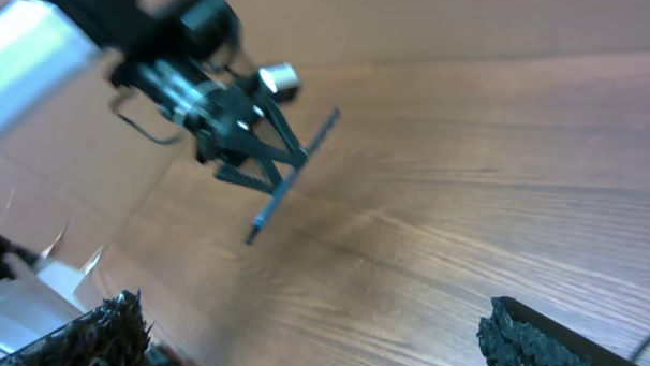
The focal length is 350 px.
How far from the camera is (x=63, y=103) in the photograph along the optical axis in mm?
798

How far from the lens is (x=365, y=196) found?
614 mm

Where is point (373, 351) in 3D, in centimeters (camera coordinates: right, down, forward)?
(6.4, 22.2, 45.7)

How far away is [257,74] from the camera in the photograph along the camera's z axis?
35.1 centimetres

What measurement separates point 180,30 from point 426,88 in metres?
0.509

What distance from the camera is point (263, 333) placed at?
1.798ft

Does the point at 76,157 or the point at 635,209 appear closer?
the point at 635,209

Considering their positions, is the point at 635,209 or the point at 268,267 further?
the point at 268,267

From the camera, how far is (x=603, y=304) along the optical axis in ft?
1.234

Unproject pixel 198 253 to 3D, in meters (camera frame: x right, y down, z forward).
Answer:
(-0.265, 0.149, 0.728)

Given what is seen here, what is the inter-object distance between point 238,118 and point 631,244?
455 mm

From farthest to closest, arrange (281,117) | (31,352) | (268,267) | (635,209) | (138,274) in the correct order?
1. (138,274)
2. (268,267)
3. (635,209)
4. (281,117)
5. (31,352)

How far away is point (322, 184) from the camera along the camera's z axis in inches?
26.87

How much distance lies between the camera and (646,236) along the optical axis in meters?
0.395

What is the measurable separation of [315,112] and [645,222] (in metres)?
0.621

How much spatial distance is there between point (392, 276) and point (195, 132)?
333 millimetres

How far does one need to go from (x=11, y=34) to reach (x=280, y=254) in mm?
462

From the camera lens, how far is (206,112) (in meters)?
0.320

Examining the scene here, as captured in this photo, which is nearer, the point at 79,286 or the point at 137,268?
the point at 137,268

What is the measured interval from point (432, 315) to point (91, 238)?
863 mm

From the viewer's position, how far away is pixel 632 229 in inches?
15.94

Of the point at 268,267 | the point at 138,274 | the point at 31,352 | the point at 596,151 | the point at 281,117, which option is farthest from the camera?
the point at 138,274

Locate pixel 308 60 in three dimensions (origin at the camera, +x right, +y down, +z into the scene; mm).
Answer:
(-46, -338, 964)
